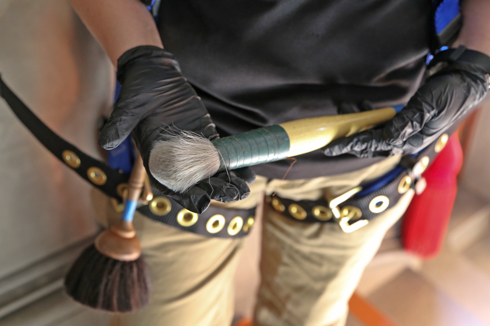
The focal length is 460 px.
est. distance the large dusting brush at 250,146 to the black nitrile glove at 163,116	9.8 centimetres.
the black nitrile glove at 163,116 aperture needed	10.7 centimetres.
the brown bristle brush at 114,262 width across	8.3 centimetres.
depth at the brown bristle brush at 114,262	56.2 centimetres.
